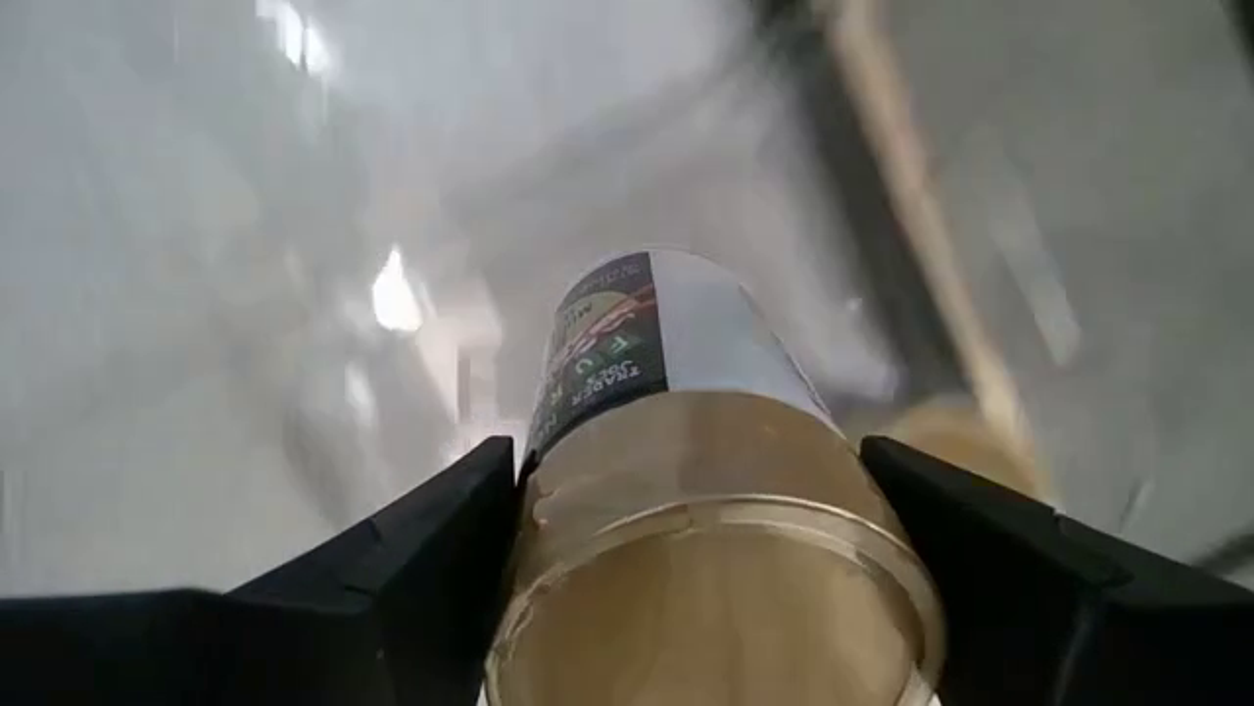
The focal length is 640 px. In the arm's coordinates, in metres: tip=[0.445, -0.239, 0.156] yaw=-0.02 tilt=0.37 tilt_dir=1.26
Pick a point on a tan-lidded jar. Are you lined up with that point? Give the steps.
Tan-lidded jar: pixel (720, 579)
Where the gripper would land: (697, 462)
Offset right in the image: about -0.005 m, ignoring height (the point only appears right of the landing spot because of the viewpoint)
Offset up in the image: about -0.007 m
Image right, in the arm's axes = (cos(yaw), sin(yaw)) = (cos(-0.02), sin(-0.02)) = (1.000, -0.020)
Image up, in the arm's axes = (-sin(yaw), cos(yaw)) = (0.020, 1.000)
Move = offset right * image right + offset up * image up = -0.005 * (1.000, -0.020) + (-0.007) * (0.020, 1.000) = (-0.005, -0.007) m
New position = tip + move = (0.445, -0.239) + (-0.005, -0.007) = (0.440, -0.246) m
Length of the move = sqrt((-0.005)^2 + (-0.007)^2) = 0.009 m
Lined up (within 0.02 m)? 0.009 < 0.02, so yes
